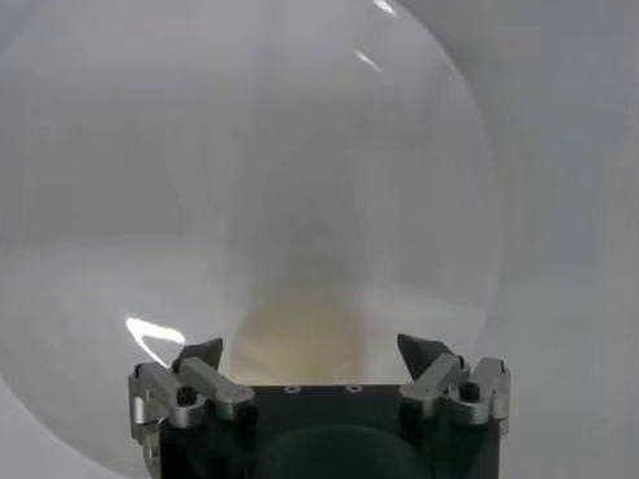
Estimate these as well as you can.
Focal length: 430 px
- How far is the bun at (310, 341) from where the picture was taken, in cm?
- Roughly 27.2 cm.
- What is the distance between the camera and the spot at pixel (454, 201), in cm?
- Roughly 26.7 cm.
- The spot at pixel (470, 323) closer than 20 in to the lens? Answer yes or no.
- Yes.
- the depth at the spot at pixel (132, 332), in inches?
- Roughly 10.0 in.
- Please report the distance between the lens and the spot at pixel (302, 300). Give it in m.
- Roughly 0.271 m.
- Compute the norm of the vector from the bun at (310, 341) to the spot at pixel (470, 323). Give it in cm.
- Roughly 9.9 cm.
